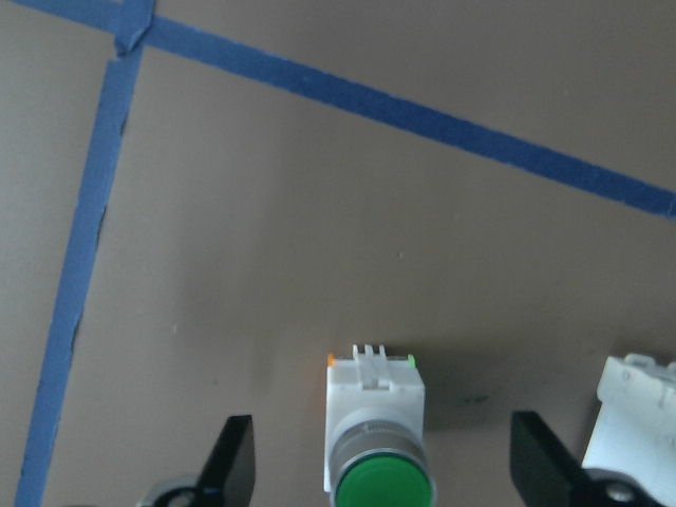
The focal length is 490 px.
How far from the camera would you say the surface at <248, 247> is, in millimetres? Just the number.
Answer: 171
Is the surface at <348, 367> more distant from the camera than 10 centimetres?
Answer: Yep.
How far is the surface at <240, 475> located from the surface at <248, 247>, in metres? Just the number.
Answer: 0.074
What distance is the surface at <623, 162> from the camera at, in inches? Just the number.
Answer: 6.8
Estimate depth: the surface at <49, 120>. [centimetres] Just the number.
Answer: 16.0
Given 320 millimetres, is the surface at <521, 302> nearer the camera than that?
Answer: Yep.
